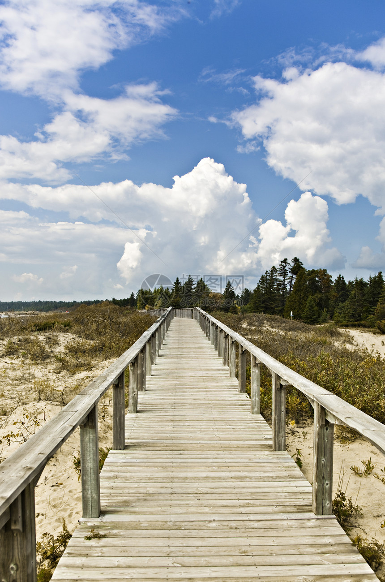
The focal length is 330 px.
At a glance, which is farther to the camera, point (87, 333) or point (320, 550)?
point (87, 333)

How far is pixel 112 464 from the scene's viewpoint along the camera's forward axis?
3551mm

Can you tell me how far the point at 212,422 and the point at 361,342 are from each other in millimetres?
19167

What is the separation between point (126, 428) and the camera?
453cm

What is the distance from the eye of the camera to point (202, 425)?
4672 millimetres

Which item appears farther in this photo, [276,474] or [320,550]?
[276,474]

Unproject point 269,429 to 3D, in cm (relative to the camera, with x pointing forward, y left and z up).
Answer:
(453, -105, -189)

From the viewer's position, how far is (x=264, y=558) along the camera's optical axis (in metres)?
2.29

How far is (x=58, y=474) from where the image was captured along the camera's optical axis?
455 centimetres

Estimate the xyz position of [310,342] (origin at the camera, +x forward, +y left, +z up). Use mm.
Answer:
(14859, -5245, -2278)

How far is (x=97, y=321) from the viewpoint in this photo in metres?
16.1

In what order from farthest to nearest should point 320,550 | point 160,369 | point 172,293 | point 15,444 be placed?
point 172,293 → point 160,369 → point 15,444 → point 320,550

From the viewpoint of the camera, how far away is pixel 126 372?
29.3ft

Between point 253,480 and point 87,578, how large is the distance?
1.72 metres

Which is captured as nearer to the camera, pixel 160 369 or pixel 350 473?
pixel 350 473

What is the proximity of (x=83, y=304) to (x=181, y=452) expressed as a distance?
2243 centimetres

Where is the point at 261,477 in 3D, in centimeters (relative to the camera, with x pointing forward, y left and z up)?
(332, -69, -186)

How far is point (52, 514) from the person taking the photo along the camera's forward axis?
3.61 meters

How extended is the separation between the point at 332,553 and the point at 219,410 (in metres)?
3.02

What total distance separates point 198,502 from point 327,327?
24.9 meters

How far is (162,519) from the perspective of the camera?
268cm

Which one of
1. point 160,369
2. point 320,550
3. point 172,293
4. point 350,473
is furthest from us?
point 172,293

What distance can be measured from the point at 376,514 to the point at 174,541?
223 centimetres
